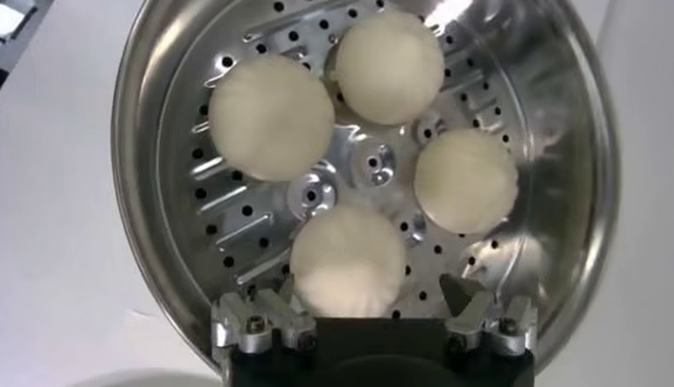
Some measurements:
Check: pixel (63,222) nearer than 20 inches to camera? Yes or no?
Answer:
Yes.
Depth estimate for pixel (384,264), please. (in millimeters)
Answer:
I'd estimate 222 millimeters.
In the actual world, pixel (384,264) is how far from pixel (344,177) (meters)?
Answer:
Roughly 0.072 meters.
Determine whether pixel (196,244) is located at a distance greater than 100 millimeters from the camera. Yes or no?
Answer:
Yes.
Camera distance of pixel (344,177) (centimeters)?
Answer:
Maybe 26.7 centimeters.
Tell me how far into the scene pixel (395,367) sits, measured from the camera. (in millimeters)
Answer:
I'd estimate 133 millimeters.
